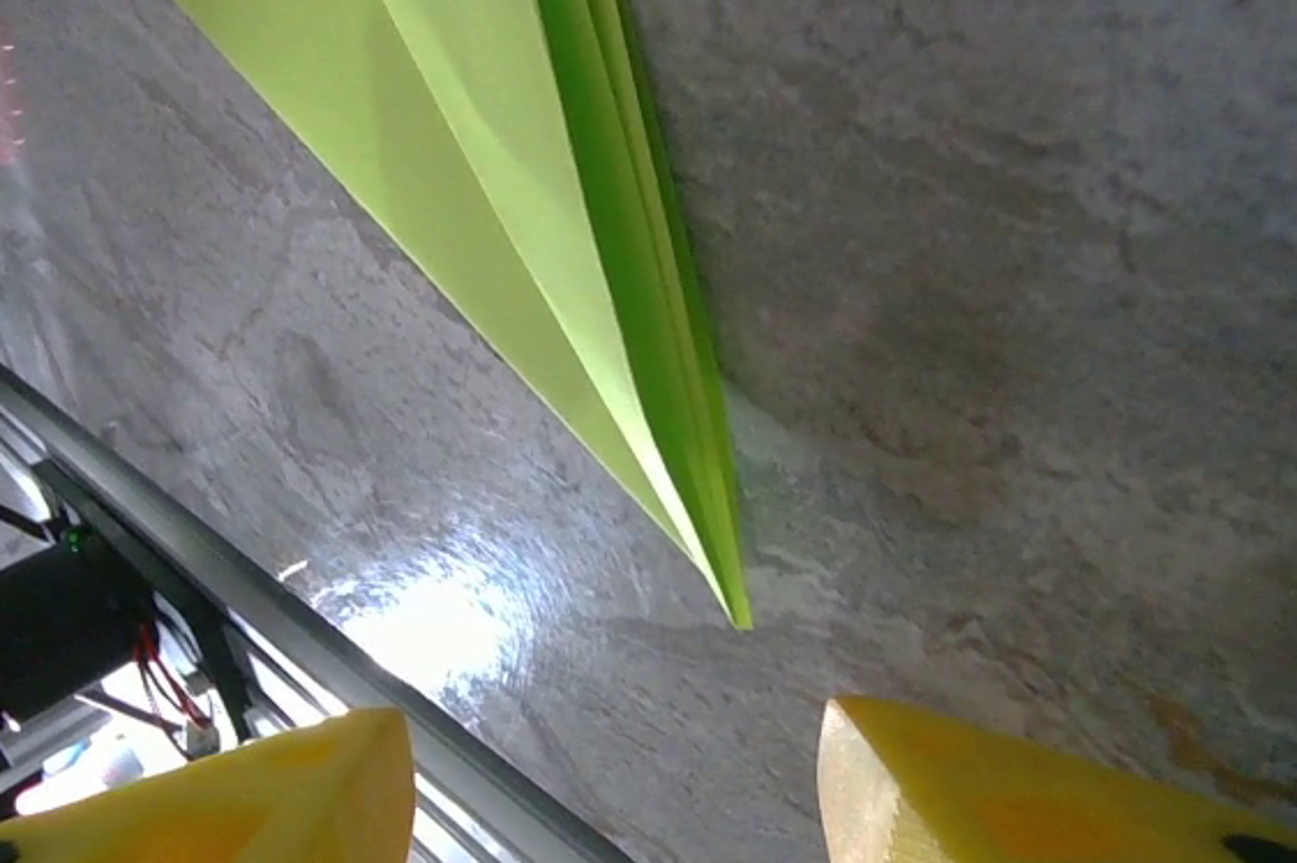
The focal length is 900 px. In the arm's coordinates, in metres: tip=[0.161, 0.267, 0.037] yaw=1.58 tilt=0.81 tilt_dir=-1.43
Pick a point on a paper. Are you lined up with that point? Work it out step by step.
Paper: at (416, 1)
Going straight down, the gripper lands at: (765, 622)
Gap right in the image ≈ -0.046 m
Gap up in the image ≈ 0.066 m
Image right, in the arm's axes = (cos(yaw), sin(yaw)) = (cos(1.58), sin(1.58)) = (-0.009, 1.000)
Image up, in the arm's axes = (-sin(yaw), cos(yaw)) = (-1.000, -0.009)
Move = gap right * image right + gap up * image up = -0.046 * (-0.009, 1.000) + 0.066 * (-1.000, -0.009) = (-0.066, -0.047) m
Target = tip + move = (0.161, 0.267) + (-0.066, -0.047) = (0.095, 0.220) m
Length of the move = sqrt((-0.066)^2 + (-0.047)^2) = 0.081 m
Lined up (within 0.02 m)? 0.081 >= 0.02, so no
